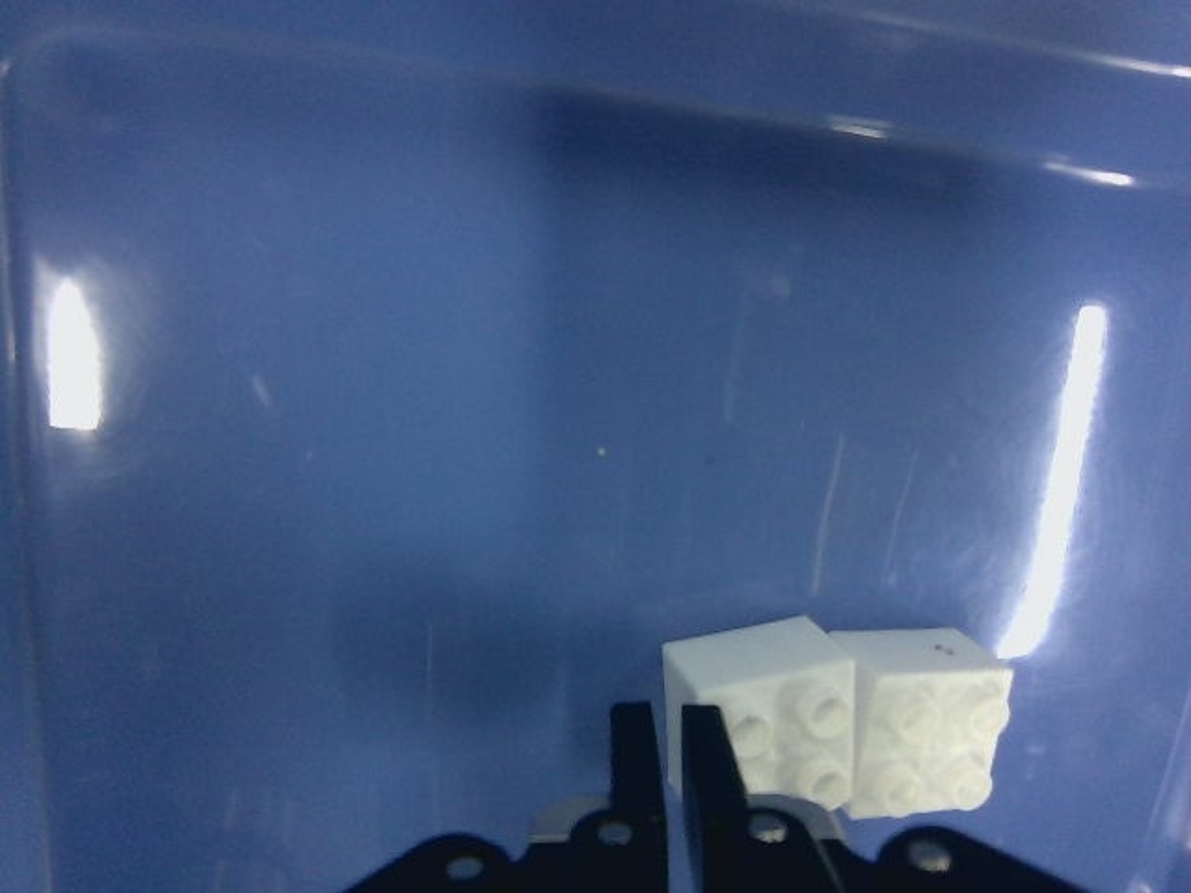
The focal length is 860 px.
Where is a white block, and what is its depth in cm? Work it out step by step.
Position in the image: (933, 693)
Edges: (920, 630), (928, 809)
Size in the image = √((928 - 920)² + (809 - 630)²) = 179 px
Physical size ≈ 3.5 cm
Distance from the camera = focal length × physical size / size in the image = 860 × 3.5 / 179 = 16.8 cm
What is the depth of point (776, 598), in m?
0.18
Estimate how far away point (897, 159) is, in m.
0.16
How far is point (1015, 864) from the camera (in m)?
0.10
